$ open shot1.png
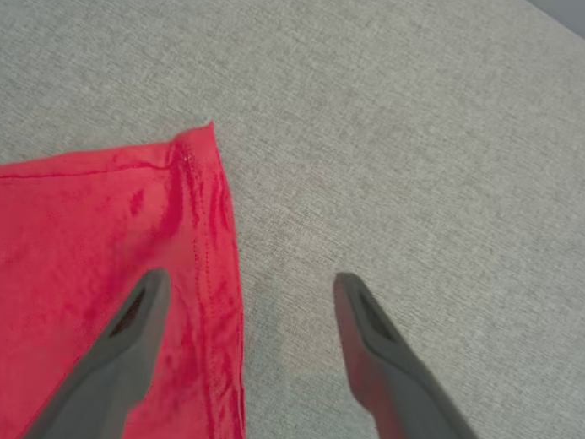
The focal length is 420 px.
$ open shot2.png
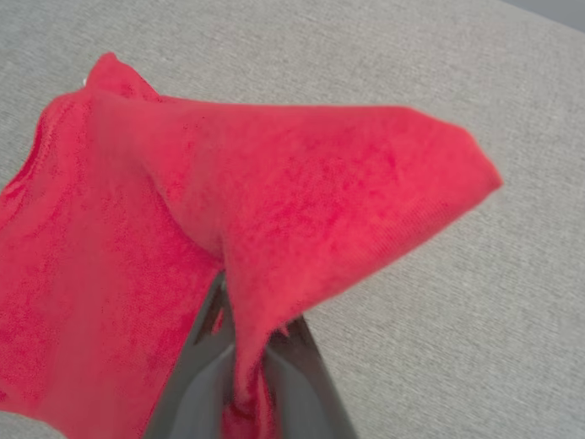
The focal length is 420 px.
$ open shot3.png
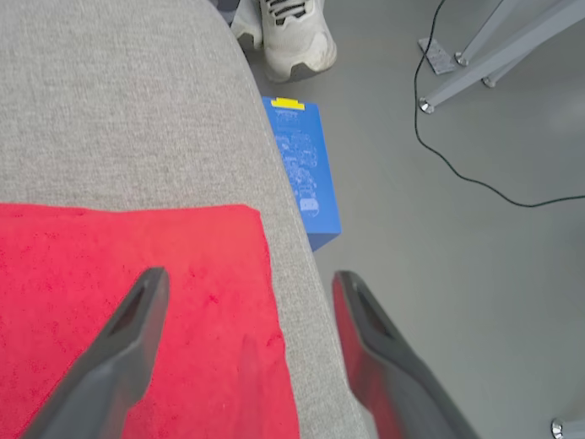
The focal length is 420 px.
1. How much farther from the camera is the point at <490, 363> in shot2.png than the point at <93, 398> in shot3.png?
16.5 cm
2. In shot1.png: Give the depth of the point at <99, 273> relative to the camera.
approximately 17.2 cm
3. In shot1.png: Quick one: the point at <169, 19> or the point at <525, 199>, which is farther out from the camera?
the point at <525, 199>
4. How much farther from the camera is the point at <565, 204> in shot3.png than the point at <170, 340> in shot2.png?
109.9 cm
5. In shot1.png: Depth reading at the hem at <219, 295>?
approximately 18.2 cm
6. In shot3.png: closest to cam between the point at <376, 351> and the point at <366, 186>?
the point at <376, 351>
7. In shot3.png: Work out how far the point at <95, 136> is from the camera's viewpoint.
approximately 21.8 cm
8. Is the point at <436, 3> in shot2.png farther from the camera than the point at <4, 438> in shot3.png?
yes
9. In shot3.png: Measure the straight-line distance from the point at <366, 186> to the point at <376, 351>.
approximately 83.8 cm
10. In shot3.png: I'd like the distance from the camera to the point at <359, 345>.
approximately 8.6 cm
